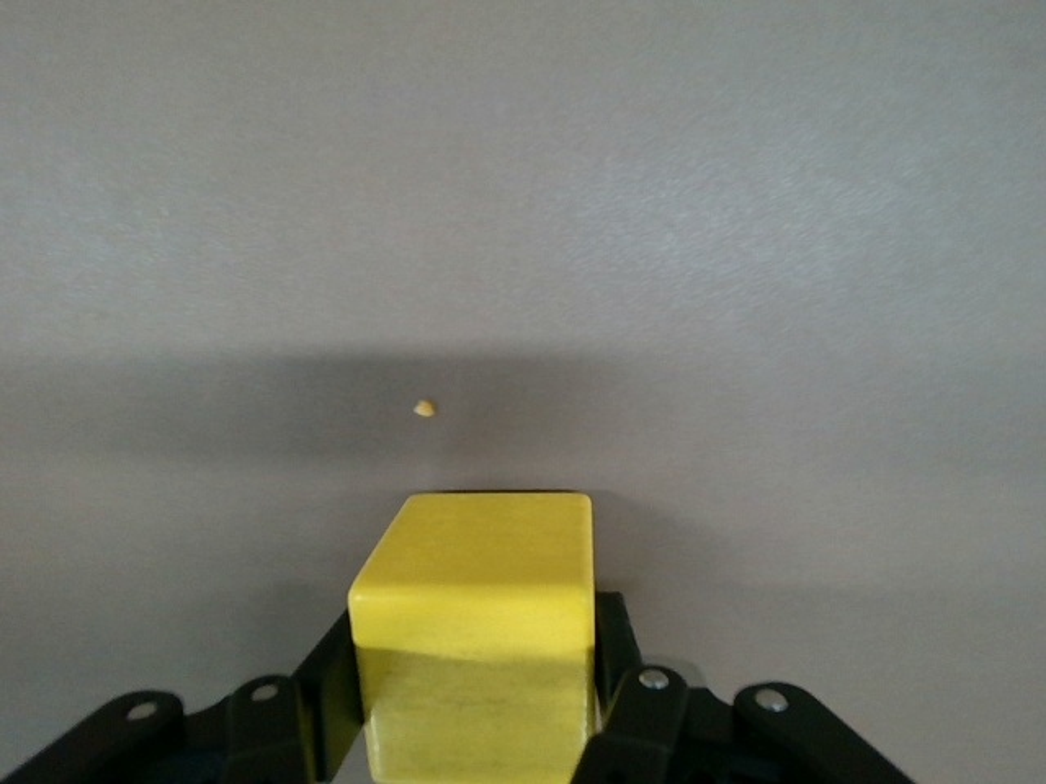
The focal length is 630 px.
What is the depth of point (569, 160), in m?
0.16
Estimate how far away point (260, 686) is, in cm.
11.5
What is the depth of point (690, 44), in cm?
15.6
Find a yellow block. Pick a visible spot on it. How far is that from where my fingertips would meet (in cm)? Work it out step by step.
Where the fingertips would meet: pixel (485, 624), depth ≈ 16.4 cm
Yellow block: pixel (469, 600), depth ≈ 12.4 cm
Forward = object depth − fingertip depth = 12.4 − 16.4 = -4.0 cm
Right of the fingertips ≈ 0.0 cm
Down from the fingertips ≈ -1.9 cm
Total distance = √(forward² + right² + down²) = √((-4.0)² + 0.0² + (-1.9)²) = 4.4 cm
